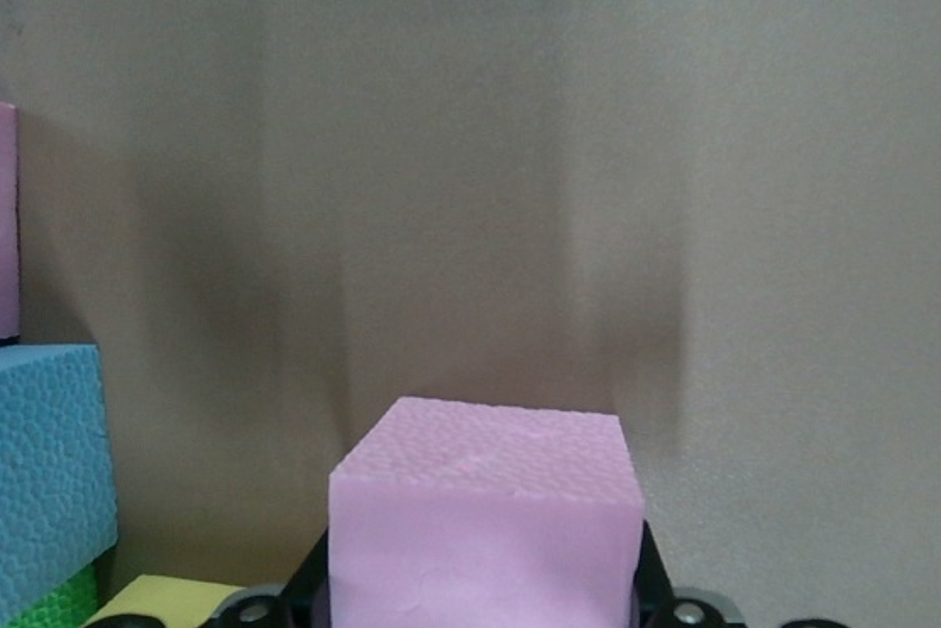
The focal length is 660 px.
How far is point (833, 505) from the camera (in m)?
0.18
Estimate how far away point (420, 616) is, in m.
0.12
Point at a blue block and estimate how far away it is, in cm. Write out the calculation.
Position in the image: (48, 479)
Opposite edges: (49, 346), (49, 591)
Apparent span = 591 - 346 = 245 px
Physical span ≈ 6.3 cm
Distance from the camera = focal length * physical span / apparent span = 660 * 6.3 / 245 = 17.0 cm
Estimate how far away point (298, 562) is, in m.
0.19
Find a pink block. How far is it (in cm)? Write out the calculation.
Position in the image: (484, 522)
Opposite edges: (331, 560), (636, 564)
Apparent span = sqrt((636 - 331)^2 + (564 - 560)^2) = 305 px
Physical span ≈ 5.8 cm
Distance from the camera = focal length * physical span / apparent span = 660 * 5.8 / 305 = 12.6 cm
